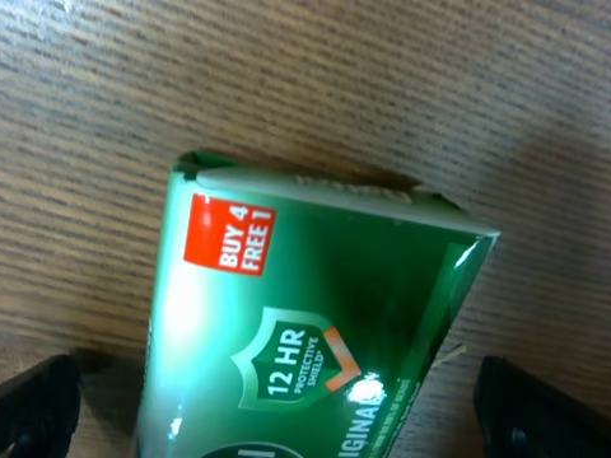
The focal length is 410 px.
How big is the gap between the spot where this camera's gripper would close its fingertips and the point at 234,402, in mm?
21

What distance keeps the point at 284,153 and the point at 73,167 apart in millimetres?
44

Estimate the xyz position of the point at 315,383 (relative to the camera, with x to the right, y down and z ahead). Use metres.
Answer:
(0.002, 0.028, 0.076)

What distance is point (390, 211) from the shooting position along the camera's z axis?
0.226 feet

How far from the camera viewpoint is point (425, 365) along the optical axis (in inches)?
3.14

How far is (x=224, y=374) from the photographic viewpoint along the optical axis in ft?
0.238

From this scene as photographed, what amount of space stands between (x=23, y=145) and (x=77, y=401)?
58 millimetres

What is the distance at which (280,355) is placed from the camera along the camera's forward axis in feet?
0.238

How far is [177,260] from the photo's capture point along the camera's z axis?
65 mm

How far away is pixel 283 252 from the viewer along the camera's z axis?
2.62 inches

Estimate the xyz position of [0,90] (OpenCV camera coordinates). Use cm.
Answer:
(-5.7, -2.6, 7.4)

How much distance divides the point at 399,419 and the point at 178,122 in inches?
2.91

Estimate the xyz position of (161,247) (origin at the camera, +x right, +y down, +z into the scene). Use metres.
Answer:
(-0.024, 0.003, 0.067)

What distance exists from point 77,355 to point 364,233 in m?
0.078

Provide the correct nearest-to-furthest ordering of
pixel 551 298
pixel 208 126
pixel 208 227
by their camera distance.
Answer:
pixel 208 227
pixel 208 126
pixel 551 298

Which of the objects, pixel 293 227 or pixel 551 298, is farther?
pixel 551 298

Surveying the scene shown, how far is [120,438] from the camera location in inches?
4.33

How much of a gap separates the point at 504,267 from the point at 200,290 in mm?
80

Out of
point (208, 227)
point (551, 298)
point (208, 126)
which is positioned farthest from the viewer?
point (551, 298)

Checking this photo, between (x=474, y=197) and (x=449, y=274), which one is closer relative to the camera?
(x=449, y=274)

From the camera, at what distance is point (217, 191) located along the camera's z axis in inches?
2.43

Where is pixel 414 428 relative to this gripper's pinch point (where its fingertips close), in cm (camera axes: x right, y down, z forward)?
(4.0, 2.7, 3.2)

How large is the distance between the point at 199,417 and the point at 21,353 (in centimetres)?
5.3

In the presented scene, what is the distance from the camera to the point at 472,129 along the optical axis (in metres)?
0.093

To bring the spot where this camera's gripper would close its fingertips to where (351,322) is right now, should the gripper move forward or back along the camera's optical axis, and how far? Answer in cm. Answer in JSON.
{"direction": "back", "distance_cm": 2.2}

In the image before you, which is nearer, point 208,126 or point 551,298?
point 208,126

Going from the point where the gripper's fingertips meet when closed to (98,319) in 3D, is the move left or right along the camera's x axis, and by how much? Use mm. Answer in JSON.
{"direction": "left", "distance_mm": 42}
